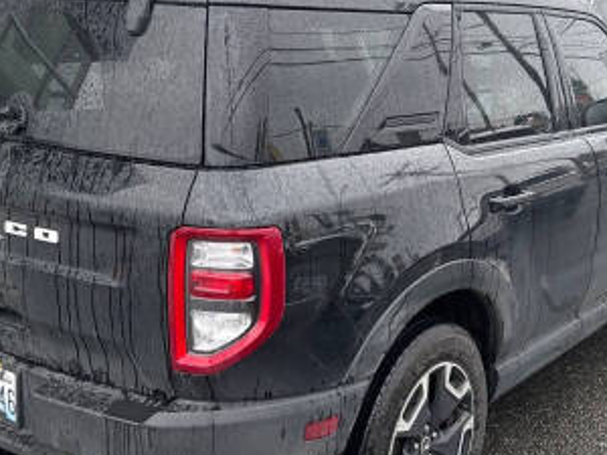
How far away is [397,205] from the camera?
249 cm

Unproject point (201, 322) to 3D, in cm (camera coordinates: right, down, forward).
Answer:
(-24, 23, 220)

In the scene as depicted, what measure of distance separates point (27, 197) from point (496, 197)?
4.62ft

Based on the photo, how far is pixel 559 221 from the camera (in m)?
3.22

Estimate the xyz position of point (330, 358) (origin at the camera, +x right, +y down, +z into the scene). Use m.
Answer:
(0.07, 0.34, 2.35)

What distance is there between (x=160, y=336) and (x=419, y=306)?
75 cm

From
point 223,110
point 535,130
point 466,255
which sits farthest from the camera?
point 535,130

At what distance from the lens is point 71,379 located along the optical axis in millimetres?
2430

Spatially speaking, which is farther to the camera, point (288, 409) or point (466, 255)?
point (466, 255)

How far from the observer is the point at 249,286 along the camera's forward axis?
7.11 feet

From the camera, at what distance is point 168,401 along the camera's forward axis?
2.28m

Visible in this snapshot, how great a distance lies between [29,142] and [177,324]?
70 cm

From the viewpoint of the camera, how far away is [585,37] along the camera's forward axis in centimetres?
373

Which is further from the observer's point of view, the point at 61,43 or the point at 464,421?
the point at 464,421

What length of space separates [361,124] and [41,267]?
0.92m

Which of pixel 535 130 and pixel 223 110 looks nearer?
pixel 223 110

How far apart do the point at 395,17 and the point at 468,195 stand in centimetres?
58

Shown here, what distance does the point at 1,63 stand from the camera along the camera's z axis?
262 centimetres

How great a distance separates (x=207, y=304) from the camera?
7.16ft

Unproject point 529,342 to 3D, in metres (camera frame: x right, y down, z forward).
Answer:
(0.81, 0.42, 3.24)

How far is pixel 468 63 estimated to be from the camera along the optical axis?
2.92 metres

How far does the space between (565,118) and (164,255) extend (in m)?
1.90

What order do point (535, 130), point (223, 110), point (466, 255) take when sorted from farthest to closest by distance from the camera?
point (535, 130) → point (466, 255) → point (223, 110)
